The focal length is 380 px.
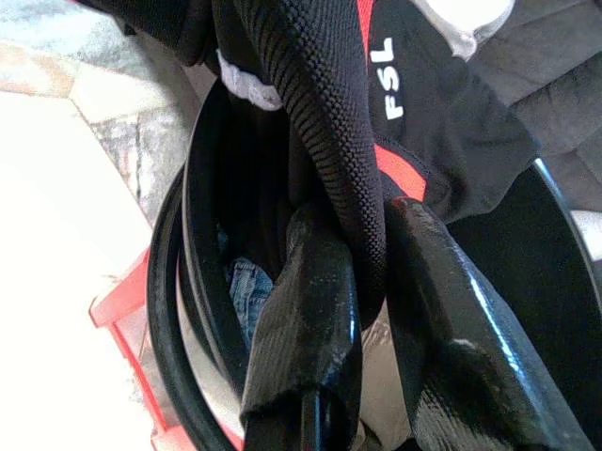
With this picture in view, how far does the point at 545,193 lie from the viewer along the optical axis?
0.326 metres

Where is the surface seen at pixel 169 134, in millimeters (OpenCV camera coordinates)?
(-352, -232, 1009)

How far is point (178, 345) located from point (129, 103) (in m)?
0.936

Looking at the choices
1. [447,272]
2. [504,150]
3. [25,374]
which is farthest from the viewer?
[25,374]

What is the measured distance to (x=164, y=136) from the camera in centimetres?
99.8

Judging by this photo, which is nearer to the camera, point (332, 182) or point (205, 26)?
point (332, 182)

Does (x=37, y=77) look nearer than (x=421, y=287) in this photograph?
No

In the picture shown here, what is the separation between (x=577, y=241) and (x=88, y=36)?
1.153 metres

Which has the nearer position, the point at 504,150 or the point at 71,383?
the point at 504,150

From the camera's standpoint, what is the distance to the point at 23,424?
65.7cm

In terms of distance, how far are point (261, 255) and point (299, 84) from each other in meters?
0.123

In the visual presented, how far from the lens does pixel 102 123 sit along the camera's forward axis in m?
0.926

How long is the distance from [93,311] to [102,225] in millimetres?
195

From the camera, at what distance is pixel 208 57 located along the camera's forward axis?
152 millimetres

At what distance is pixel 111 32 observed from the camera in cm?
103.2

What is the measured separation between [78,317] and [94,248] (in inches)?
5.72

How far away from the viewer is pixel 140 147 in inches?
37.54

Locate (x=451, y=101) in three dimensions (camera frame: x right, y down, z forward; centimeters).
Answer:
(11.3, -9.3, 29.1)

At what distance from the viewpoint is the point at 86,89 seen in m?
0.935

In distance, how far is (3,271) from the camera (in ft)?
2.361

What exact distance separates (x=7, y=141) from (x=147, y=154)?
0.280m

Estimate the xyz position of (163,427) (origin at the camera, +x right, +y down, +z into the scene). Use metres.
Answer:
(-0.239, 0.350, 0.651)

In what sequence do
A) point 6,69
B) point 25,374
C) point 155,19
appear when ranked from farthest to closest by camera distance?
1. point 6,69
2. point 25,374
3. point 155,19
